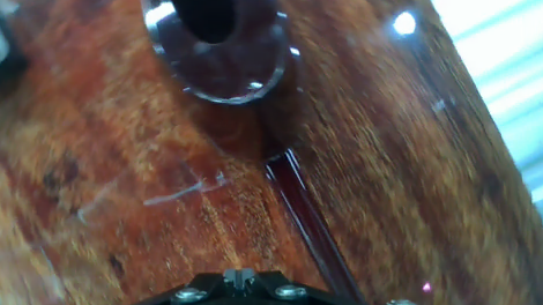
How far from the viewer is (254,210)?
1.446ft

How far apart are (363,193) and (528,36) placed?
19.2 cm

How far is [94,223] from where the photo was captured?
1.425ft

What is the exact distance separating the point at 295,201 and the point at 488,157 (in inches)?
6.72

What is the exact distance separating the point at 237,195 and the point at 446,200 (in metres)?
0.175

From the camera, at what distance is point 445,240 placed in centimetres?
44.6

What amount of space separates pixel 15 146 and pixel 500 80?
0.411 meters

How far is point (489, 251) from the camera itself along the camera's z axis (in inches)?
17.62

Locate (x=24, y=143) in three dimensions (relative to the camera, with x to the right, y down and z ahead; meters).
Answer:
(-0.207, -0.007, 0.432)

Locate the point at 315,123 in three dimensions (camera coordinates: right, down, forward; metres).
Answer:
(0.037, -0.025, 0.441)

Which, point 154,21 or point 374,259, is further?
point 374,259

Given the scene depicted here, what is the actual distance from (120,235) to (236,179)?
0.107 m

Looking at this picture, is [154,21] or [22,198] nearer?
[154,21]

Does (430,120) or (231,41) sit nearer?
(231,41)

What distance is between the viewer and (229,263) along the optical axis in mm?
440

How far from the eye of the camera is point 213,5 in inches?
12.02

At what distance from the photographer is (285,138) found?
0.383 m

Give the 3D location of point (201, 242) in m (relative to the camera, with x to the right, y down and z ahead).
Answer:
(-0.059, 0.075, 0.439)

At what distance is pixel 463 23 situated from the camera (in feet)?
1.461

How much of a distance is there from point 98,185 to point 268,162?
0.150 metres

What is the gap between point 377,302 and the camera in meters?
0.444
